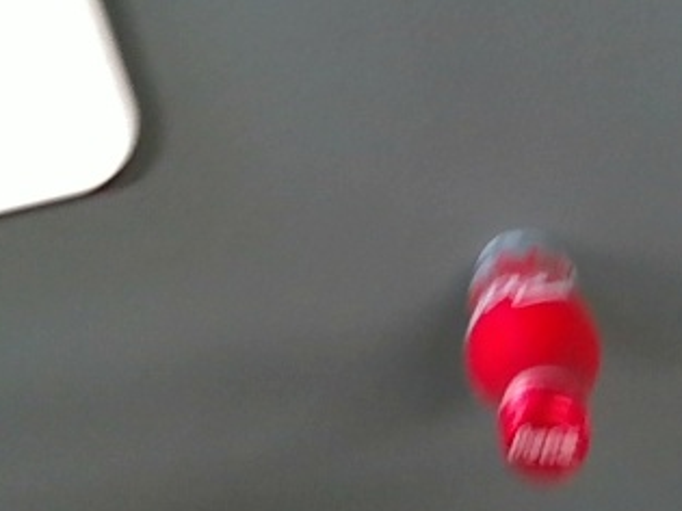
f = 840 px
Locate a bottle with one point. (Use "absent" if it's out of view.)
x=531, y=351
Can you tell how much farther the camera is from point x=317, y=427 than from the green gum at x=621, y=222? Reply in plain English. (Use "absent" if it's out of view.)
absent
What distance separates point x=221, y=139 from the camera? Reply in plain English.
40.8 cm.
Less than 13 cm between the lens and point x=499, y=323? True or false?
false
